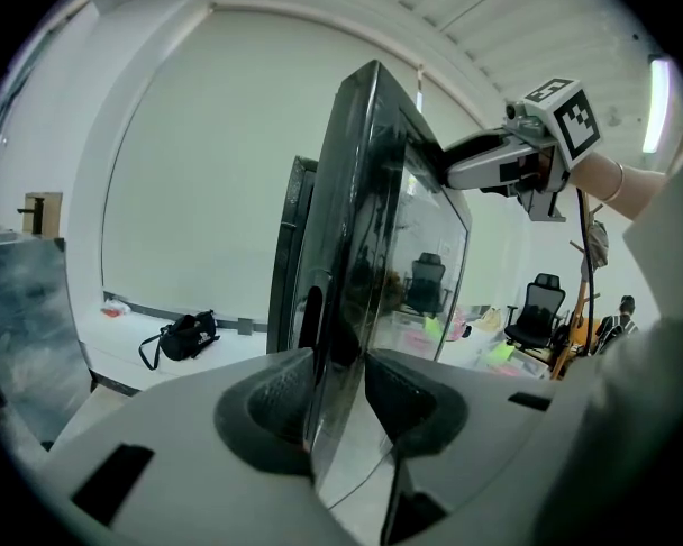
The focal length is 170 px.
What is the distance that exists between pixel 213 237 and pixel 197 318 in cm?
38.0

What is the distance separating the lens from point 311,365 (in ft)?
0.30

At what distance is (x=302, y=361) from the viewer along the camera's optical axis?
0.08 meters

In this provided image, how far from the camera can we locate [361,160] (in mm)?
80

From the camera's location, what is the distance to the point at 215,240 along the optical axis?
66.0 cm

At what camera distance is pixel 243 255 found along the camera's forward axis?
0.72 m

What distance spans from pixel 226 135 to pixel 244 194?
1.048ft

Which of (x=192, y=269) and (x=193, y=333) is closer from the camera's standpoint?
(x=193, y=333)

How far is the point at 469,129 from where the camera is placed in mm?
1076

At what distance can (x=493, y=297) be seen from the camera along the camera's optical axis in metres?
1.68

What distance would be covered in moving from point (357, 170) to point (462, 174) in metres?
0.14

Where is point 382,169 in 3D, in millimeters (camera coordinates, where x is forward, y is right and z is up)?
(90, 25, 62)

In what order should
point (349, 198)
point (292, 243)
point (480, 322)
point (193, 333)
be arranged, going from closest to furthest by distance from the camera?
point (349, 198)
point (292, 243)
point (193, 333)
point (480, 322)

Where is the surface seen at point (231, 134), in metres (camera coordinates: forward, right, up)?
(0.564, -0.513, 0.645)

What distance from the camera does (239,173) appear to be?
0.63 meters

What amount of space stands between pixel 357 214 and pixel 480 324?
2.13 metres

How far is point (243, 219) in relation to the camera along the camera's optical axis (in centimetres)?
68.6

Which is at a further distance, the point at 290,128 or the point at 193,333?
the point at 290,128

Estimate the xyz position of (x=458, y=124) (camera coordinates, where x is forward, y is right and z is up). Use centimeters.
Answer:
(102.0, 106.3, 131.9)

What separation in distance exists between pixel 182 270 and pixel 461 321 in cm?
176.8

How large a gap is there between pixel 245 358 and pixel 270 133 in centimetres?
105.3

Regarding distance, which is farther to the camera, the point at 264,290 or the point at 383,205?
the point at 264,290

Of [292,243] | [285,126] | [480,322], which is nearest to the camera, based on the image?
[292,243]
